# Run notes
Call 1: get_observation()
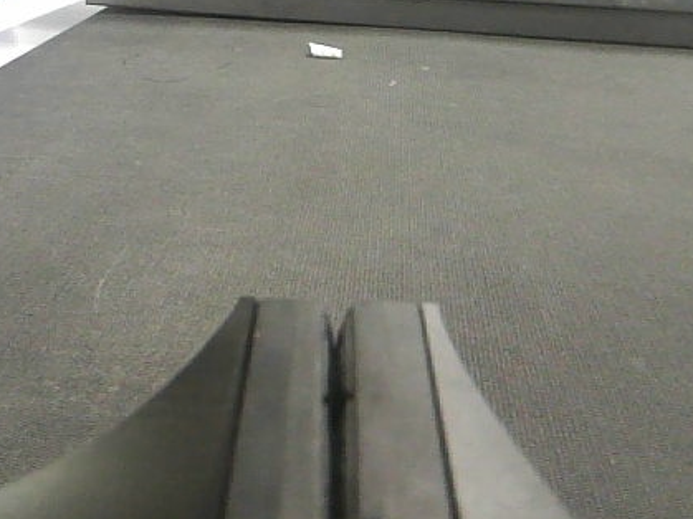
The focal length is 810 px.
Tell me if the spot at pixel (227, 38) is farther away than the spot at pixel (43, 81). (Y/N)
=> Y
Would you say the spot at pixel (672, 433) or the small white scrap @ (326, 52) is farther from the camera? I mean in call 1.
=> the small white scrap @ (326, 52)
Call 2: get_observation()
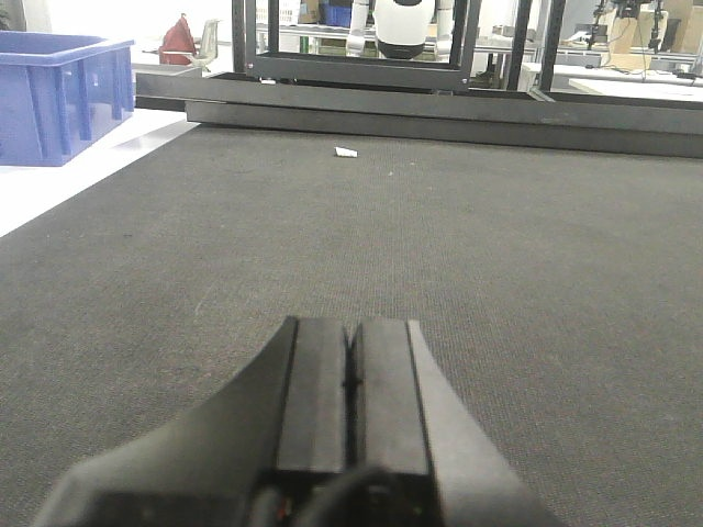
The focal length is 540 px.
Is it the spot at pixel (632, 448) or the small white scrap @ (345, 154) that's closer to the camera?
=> the spot at pixel (632, 448)
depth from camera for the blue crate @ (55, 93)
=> 76.4 cm
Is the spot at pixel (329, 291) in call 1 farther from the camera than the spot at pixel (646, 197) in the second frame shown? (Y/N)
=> N
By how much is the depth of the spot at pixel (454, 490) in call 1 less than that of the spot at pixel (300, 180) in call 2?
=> 63.2 cm
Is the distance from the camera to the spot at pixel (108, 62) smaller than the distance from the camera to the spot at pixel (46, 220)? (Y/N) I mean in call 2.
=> N
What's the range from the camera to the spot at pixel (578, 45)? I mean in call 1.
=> 92.6 cm
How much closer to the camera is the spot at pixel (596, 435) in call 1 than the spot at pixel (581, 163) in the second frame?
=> 54.1 cm
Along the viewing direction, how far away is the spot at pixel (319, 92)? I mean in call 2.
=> 95.1 cm
